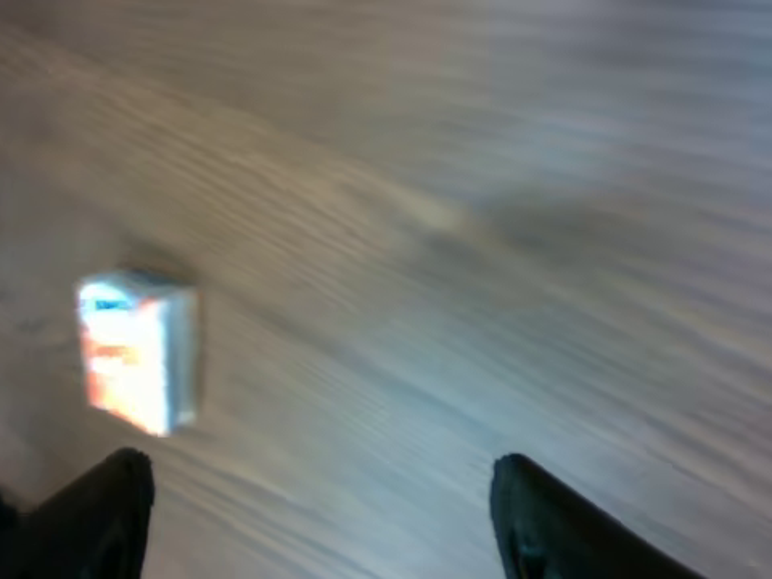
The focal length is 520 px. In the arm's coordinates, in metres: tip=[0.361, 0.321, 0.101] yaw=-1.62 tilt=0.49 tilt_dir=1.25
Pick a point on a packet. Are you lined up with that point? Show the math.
Packet: pixel (139, 349)
Going straight down, the gripper lands at: (474, 305)
Gap right in the image: about -0.144 m
Gap up in the image: about -0.037 m
Image right, in the arm's axes = (cos(yaw), sin(yaw)) = (cos(-1.62), sin(-1.62)) = (-0.049, -0.999)
Image up, in the arm's axes = (-sin(yaw), cos(yaw)) = (0.999, -0.049)
Move = gap right * image right + gap up * image up = -0.144 * (-0.049, -0.999) + (-0.037) * (0.999, -0.049) = (-0.030, 0.146) m
Goal = tip + move = (0.361, 0.321) + (-0.030, 0.146) = (0.331, 0.467) m
Length of the move = sqrt((-0.030)^2 + 0.146^2) = 0.149 m
Lined up (within 0.02 m)? 0.149 >= 0.02, so no
